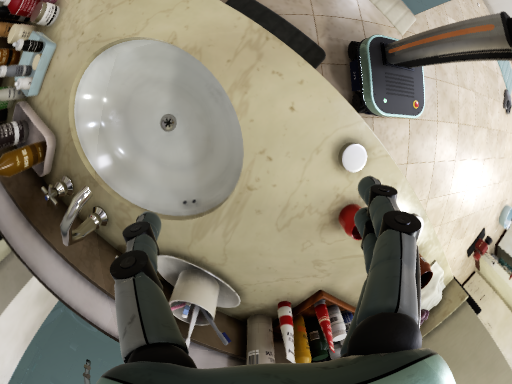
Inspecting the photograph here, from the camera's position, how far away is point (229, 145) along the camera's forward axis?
1.459ft

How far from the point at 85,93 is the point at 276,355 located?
0.902 metres

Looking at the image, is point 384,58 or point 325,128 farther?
point 384,58

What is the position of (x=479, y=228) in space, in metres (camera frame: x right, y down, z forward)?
(3.008, 0.491, 1.537)

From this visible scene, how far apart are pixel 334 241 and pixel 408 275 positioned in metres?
0.419

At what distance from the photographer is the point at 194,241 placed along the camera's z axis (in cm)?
42.7

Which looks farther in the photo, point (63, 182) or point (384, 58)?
point (384, 58)

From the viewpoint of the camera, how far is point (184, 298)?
363mm

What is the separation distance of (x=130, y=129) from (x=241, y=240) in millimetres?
411

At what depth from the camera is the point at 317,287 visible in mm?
490

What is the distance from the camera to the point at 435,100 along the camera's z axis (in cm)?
103.1

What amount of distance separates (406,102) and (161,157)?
1199mm

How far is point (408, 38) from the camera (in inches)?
20.96

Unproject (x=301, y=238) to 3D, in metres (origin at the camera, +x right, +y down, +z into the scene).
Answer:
(0.098, 0.100, 0.426)

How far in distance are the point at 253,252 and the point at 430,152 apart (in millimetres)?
1639

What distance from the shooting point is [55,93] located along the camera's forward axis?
28.1 cm

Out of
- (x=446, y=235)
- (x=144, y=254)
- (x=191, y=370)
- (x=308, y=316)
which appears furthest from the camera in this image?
(x=446, y=235)

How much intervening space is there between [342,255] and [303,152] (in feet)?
0.893

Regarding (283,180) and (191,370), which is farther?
(283,180)

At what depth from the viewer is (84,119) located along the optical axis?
35.7cm

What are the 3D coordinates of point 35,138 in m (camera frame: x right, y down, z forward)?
(-0.604, -0.147, 0.312)

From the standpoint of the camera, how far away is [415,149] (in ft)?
3.890

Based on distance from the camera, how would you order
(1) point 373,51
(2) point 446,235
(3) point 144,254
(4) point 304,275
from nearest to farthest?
1. (3) point 144,254
2. (4) point 304,275
3. (1) point 373,51
4. (2) point 446,235
